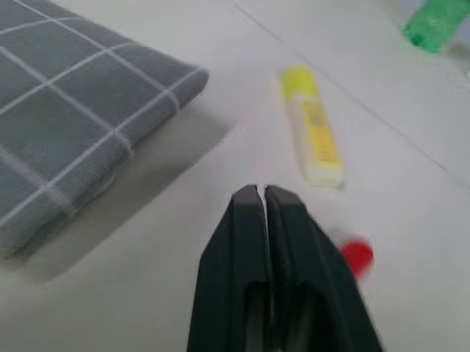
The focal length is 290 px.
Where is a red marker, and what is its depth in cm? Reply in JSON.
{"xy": [357, 254], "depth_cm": 14.3}
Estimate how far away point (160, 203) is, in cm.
14.4
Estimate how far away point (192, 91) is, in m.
0.17
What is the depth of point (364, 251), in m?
0.14
